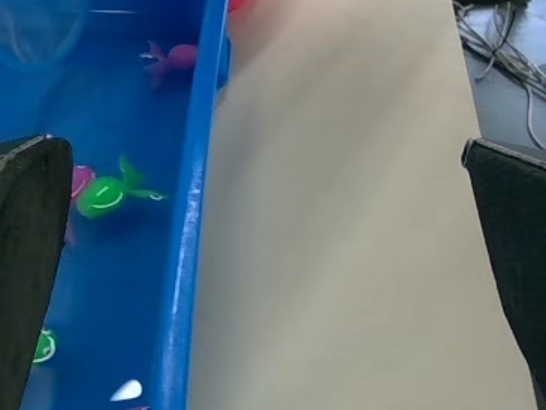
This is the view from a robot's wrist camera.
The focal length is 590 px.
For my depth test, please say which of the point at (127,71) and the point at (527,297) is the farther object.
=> the point at (127,71)
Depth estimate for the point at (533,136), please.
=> 1.087 m
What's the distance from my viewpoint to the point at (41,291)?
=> 0.081 m
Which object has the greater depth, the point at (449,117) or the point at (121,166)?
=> the point at (449,117)
